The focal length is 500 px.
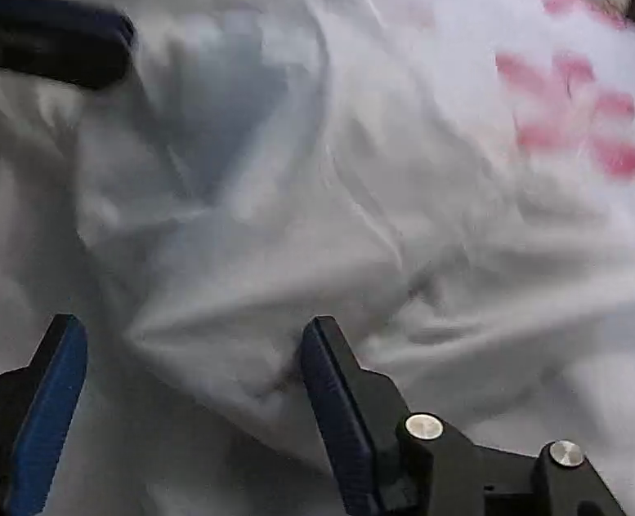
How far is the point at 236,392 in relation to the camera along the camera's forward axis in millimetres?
117

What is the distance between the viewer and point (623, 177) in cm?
19.6

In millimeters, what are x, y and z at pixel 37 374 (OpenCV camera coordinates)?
(-52, 24, 84)

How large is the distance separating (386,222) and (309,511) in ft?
0.270

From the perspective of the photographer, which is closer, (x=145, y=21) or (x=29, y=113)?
(x=29, y=113)

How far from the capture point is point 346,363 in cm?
10.3

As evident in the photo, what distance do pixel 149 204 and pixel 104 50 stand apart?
51 mm

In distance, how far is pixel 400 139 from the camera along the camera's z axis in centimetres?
16.5

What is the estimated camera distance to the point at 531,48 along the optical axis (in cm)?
24.9

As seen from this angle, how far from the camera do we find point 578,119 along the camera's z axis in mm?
217

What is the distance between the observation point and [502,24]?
0.260m

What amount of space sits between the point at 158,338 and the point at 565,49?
27.0 centimetres

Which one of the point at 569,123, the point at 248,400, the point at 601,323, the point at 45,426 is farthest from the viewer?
the point at 569,123

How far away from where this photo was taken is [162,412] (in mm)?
129

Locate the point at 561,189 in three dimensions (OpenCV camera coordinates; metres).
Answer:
(0.097, -0.023, 0.179)

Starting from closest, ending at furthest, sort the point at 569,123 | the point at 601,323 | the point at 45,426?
the point at 45,426 → the point at 601,323 → the point at 569,123

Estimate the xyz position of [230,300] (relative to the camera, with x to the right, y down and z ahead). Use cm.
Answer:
(-2.1, 1.0, 12.0)

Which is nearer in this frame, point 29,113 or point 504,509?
point 504,509

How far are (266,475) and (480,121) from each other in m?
0.159

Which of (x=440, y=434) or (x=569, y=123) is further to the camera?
(x=569, y=123)

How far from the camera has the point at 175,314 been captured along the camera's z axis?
118mm

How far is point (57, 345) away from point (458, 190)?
132mm

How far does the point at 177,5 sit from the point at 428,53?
0.469 feet
